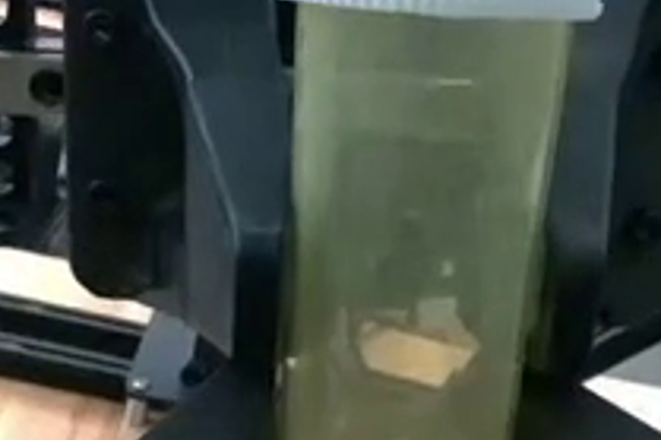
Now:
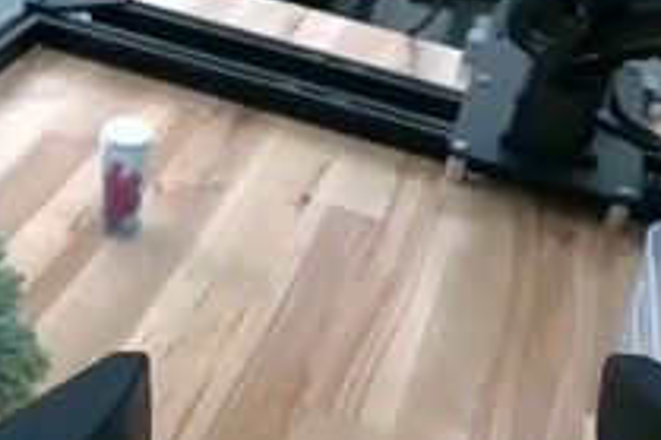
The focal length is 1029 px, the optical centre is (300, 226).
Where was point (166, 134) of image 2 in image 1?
out of view
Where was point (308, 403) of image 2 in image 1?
out of view
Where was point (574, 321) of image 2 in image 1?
out of view
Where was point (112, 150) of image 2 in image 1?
out of view
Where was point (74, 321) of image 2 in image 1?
out of view
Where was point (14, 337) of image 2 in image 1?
out of view
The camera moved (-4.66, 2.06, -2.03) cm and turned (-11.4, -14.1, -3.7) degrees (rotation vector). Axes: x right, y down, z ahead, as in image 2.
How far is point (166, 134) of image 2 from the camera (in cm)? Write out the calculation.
In image 1: out of view, so can't triangulate
Depth: about 66.2 cm
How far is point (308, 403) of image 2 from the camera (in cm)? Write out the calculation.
In image 1: out of view, so can't triangulate
Depth: about 48.4 cm
